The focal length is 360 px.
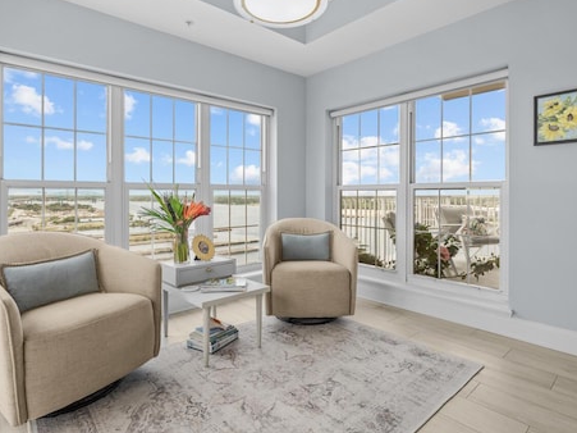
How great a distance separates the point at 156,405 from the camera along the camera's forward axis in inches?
75.9

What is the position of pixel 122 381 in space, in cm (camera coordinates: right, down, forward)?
(-98, 96, 215)

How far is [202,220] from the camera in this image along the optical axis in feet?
12.0

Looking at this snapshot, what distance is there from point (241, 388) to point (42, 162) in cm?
225

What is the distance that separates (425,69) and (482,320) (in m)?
2.24

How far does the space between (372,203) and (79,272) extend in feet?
9.40

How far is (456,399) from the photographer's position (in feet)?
6.69

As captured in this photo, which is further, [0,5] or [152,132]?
[152,132]

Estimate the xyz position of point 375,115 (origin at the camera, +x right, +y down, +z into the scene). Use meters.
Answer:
(0.95, -1.11, 3.89)

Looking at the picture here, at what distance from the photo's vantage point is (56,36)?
260 cm

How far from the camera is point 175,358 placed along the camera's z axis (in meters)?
2.46

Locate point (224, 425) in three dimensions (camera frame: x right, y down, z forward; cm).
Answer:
(-31, 99, 178)

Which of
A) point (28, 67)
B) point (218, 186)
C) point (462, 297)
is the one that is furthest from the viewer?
point (218, 186)

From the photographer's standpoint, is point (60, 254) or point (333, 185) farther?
point (333, 185)

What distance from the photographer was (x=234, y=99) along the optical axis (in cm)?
376

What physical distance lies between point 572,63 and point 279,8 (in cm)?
212

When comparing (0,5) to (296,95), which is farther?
(296,95)

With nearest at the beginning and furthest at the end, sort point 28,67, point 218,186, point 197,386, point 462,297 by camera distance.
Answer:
point 197,386 < point 28,67 < point 462,297 < point 218,186

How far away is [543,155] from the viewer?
2.66m

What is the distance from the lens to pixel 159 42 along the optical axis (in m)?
3.14

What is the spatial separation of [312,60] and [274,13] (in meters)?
2.10

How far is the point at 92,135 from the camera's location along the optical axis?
297 centimetres

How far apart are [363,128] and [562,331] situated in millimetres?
2516
